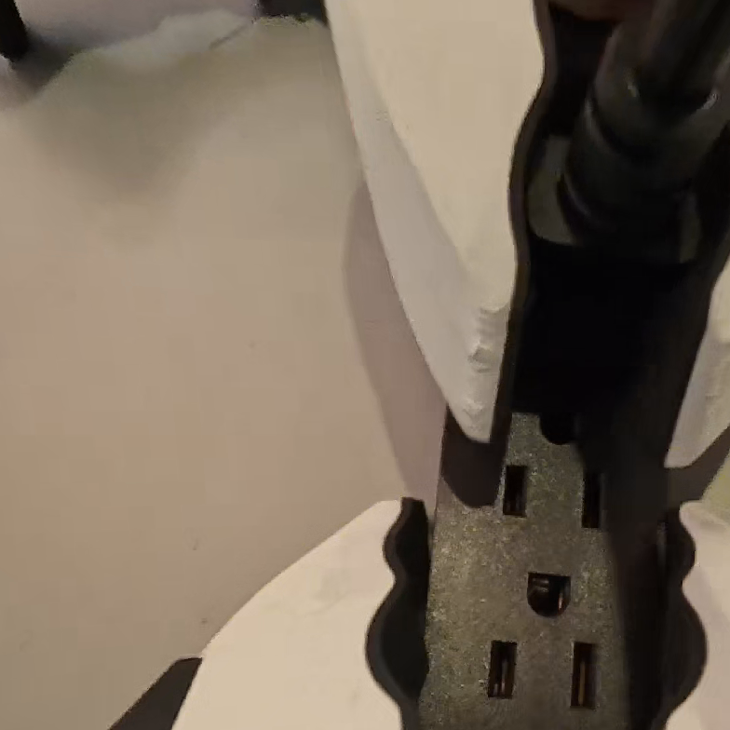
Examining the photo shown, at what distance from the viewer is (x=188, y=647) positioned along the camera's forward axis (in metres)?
0.147

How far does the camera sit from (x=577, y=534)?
0.381ft

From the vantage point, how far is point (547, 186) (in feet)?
0.325

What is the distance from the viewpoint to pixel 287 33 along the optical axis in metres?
0.211

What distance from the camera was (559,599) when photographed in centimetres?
11.4

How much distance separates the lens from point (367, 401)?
0.163 meters

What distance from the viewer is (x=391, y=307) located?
172mm

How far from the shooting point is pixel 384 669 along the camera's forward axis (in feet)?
0.289

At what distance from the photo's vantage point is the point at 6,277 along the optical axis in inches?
7.71
